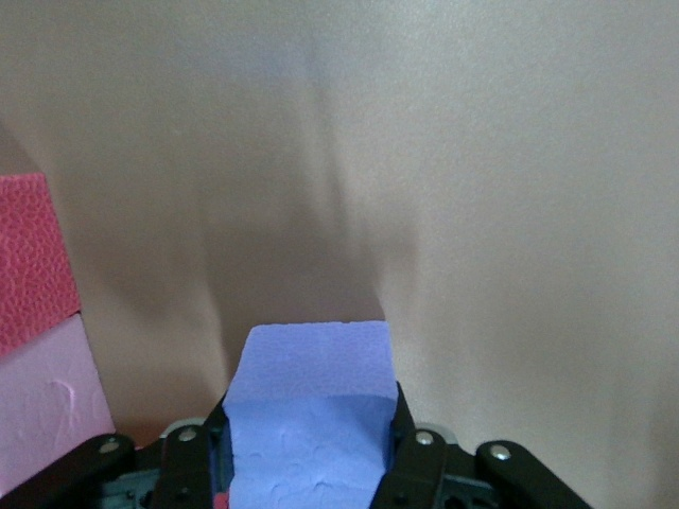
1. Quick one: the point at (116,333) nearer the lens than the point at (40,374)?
no
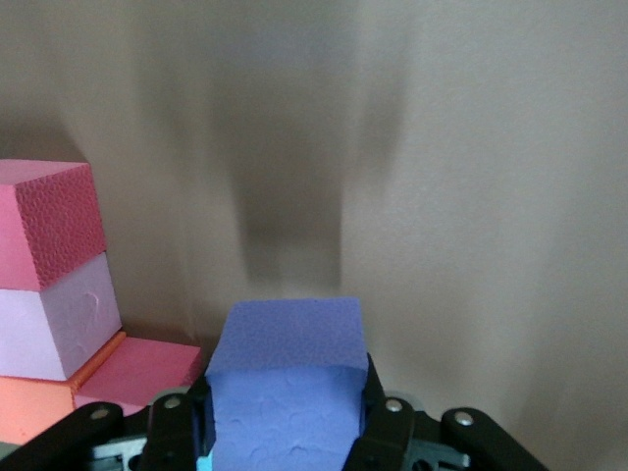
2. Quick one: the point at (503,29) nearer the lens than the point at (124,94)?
yes
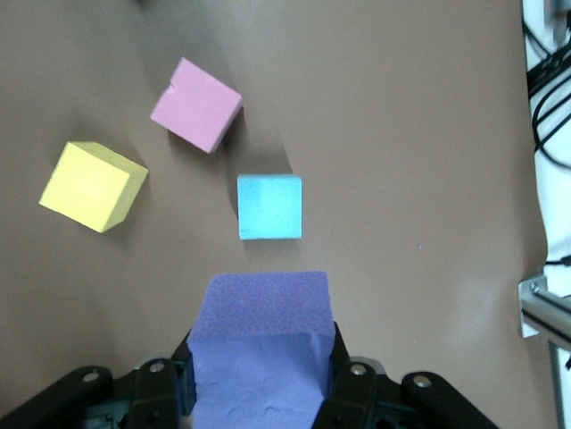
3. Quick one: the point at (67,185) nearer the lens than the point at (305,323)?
no
